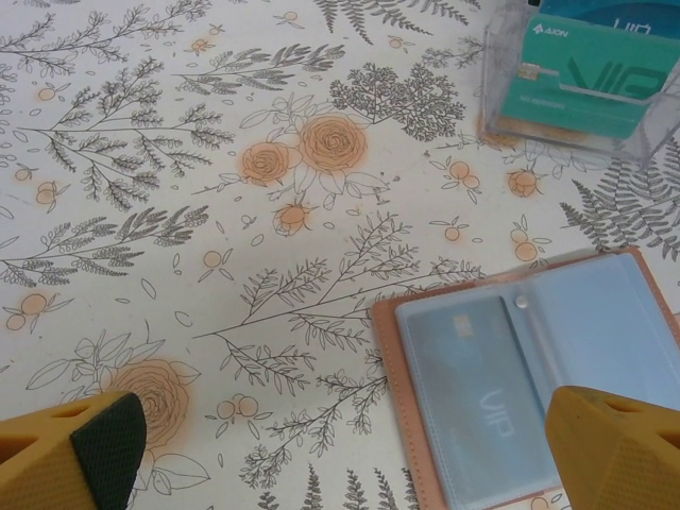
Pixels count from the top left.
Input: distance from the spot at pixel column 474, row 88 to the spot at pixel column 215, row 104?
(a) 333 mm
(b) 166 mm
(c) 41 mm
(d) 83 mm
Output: b
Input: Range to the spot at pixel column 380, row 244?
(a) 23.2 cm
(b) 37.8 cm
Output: a
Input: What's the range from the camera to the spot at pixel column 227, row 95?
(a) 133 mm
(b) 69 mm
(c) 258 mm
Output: c
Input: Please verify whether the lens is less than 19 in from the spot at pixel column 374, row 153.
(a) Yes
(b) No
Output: a
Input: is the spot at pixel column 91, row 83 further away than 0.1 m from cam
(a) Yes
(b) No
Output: a
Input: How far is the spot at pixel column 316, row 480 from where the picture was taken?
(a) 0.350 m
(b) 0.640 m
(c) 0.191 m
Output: c
